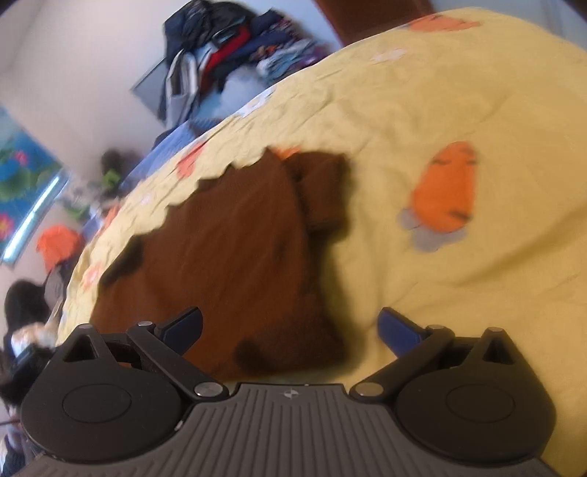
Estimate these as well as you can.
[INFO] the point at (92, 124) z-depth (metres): 2.26
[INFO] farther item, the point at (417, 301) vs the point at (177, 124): point at (177, 124)
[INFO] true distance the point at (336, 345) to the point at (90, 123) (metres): 3.44
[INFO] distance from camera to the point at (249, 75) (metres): 1.67
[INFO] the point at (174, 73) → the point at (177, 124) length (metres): 0.43
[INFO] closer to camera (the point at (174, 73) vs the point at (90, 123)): point at (174, 73)
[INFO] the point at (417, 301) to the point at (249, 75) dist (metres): 2.01
